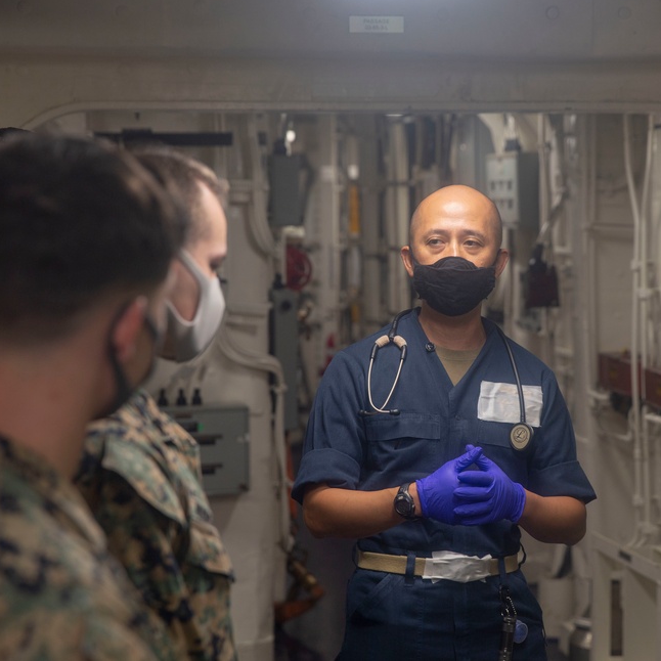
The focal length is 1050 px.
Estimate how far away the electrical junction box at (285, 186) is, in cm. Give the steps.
Endpoints: (286, 154), (286, 227)
True size ≈ 35.5 cm
Size in the image = 227 − 154 = 73 px
Depth = focal length × true size / size in the image = 1050 × 35.5 / 73 = 510.6 cm
